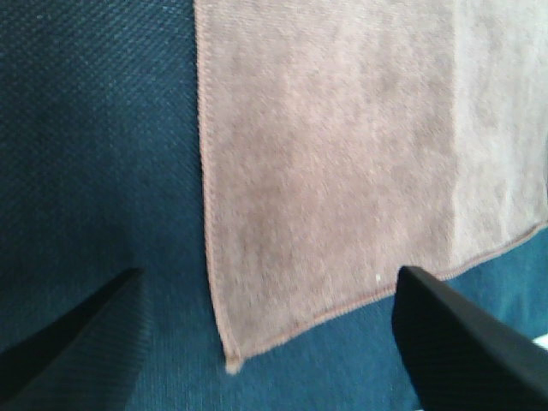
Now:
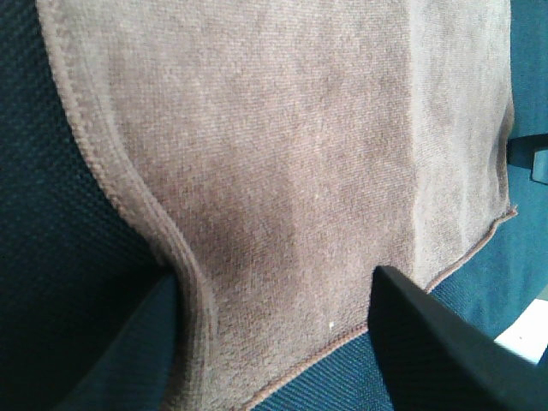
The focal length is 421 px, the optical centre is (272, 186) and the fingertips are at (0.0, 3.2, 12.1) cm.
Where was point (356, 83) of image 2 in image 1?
[408, 83]
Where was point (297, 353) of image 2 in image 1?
[348, 292]
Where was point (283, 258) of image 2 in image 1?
[338, 214]
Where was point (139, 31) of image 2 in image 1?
[252, 39]
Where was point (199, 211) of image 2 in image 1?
[280, 166]
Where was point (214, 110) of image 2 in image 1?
[296, 96]
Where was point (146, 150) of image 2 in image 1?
[248, 119]
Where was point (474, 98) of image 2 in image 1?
[520, 106]
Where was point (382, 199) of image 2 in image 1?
[427, 180]
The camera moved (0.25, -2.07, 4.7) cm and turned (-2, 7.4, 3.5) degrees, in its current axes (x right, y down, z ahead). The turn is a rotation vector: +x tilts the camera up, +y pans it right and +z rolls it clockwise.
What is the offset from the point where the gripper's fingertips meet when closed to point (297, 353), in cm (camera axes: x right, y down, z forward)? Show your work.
In image 1: (348, 292)
Lens distortion: small
Without the rotation = (348, 292) rotated by (2, -7.4, -3.5) degrees = (298, 272)
Disparity in y = 272 − 353 = -81 px
Pixels from centre = 272 − 186 = 86 px
Depth = (focal length × move down − pixels from centre × move ahead) ÷ disparity = (421 × (-2.07) − 86 × 4.7) ÷ (-81) = (-871.47 − 404.2) ÷ (-81) = -1275.67 ÷ (-81) = 15.7 cm
Right of the camera = (x − centre x) × depth ÷ focal length = (297 − 272) × 15.7 ÷ 421 = 0.9 cm
Down from the camera = (y − centre y) × depth ÷ focal length = (353 − 186) × 15.7 ÷ 421 = 6.2 cm
From the fingertips = (right, down, depth) − fingertips = (0.9, 6.2, 15.7) − (0.0, 3.2, 12.1) = (0.9, 3.0, 3.6) cm
Between the fingers? no
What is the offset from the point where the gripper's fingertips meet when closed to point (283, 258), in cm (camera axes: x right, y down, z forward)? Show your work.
In image 1: (338, 214)
Lens distortion: small
Without the rotation = (338, 214) rotated by (2, -7.4, -3.5) degrees = (284, 197)
Disparity in y = 197 − 258 = -61 px
Pixels from centre = 197 − 186 = 11 px
Depth = (focal length × move down − pixels from centre × move ahead) ÷ disparity = (421 × (-2.07) − 11 × 4.7) ÷ (-61) = (-871.47 − 51.7) ÷ (-61) = -923.17 ÷ (-61) = 15.1 cm
Right of the camera = (x − centre x) × depth ÷ focal length = (283 − 272) × 15.1 ÷ 421 = 0.4 cm
Down from the camera = (y − centre y) × depth ÷ focal length = (258 − 186) × 15.1 ÷ 421 = 2.6 cm
From the fingertips = (right, down, depth) − fingertips = (0.4, 2.6, 15.1) − (0.0, 3.2, 12.1) = (0.4, -0.6, 3.0) cm
Between the fingers? no
